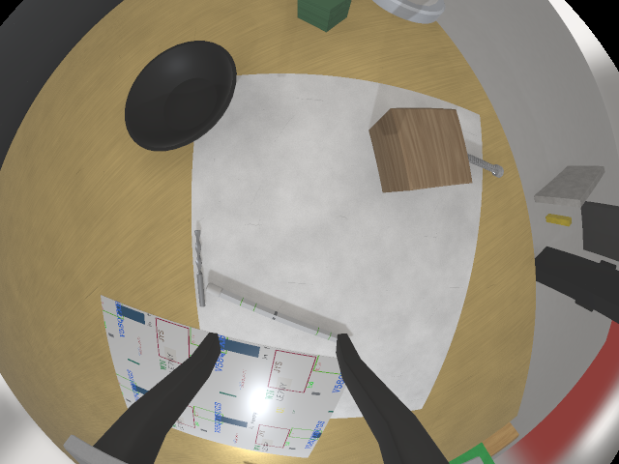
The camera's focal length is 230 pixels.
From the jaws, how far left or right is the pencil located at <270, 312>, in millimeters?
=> Looks like 12 mm to the left.
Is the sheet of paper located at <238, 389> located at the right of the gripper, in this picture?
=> Nope.
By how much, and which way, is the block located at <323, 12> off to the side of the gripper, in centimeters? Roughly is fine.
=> From here, 3 cm to the right.
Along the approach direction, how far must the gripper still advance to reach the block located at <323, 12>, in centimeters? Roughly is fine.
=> Something like 7 cm.
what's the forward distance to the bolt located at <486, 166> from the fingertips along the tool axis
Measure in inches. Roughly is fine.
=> About 3 in along the axis.
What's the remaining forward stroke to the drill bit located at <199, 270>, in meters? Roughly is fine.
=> It's 0.09 m.
